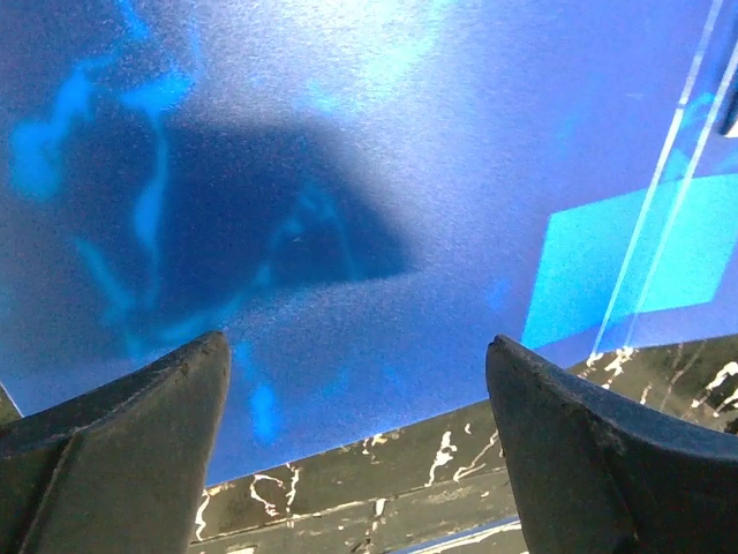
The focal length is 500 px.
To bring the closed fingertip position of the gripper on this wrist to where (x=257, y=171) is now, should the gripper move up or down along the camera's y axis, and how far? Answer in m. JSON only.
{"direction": "up", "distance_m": 0.049}

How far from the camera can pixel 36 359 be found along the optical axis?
5.89 inches

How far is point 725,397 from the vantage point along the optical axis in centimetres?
34.7

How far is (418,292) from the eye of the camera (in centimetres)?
18.8

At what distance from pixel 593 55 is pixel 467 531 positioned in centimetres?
29.5

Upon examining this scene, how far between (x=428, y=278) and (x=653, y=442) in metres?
0.121

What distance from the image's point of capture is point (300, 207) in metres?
0.151

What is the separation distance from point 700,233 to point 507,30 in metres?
0.148

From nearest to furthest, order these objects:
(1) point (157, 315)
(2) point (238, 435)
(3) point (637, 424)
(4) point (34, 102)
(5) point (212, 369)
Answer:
(3) point (637, 424) → (4) point (34, 102) → (5) point (212, 369) → (1) point (157, 315) → (2) point (238, 435)

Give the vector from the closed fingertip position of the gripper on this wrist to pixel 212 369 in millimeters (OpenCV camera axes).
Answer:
(-39, 6, -14)

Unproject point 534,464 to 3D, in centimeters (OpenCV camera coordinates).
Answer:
(3.6, 4.1, 10.9)

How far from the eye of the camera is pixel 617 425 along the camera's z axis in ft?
0.259

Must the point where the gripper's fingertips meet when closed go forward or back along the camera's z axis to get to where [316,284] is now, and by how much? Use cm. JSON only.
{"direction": "forward", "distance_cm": 2.1}

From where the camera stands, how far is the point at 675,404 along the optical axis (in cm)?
32.5

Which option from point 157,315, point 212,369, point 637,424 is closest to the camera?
point 637,424

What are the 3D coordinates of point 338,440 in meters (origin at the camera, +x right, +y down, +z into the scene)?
(-0.014, 0.073, 0.223)

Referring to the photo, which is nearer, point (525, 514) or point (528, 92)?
point (525, 514)

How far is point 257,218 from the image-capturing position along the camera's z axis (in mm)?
149

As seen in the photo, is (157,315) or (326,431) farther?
(326,431)

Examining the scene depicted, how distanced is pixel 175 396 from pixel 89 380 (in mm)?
72

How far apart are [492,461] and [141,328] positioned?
212 millimetres

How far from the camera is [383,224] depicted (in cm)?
16.5

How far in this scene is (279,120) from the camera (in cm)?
13.5

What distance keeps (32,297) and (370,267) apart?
0.102m

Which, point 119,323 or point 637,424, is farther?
point 119,323

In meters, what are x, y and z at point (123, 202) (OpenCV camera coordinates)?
(-0.066, -0.020, 0.133)

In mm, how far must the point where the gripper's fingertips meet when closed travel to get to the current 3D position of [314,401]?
65
